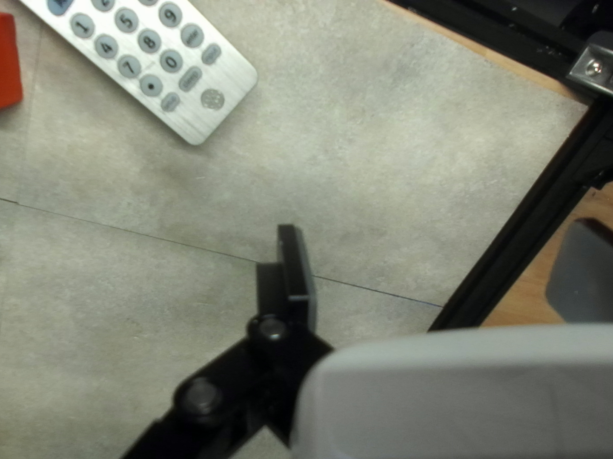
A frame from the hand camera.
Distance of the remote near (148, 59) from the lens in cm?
19.9cm
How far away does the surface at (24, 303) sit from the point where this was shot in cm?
27.6cm
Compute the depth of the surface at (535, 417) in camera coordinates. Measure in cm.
7.0cm
